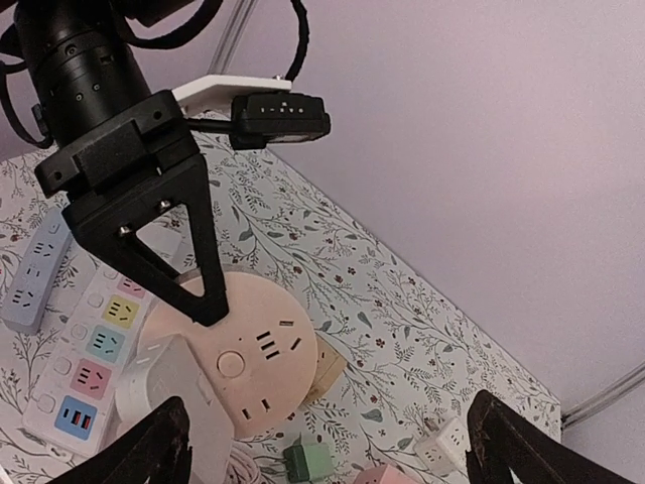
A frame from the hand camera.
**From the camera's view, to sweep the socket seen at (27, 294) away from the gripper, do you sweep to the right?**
no

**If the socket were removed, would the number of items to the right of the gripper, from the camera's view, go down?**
no

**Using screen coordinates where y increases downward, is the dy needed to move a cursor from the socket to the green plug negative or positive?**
positive

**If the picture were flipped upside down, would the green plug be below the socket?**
no

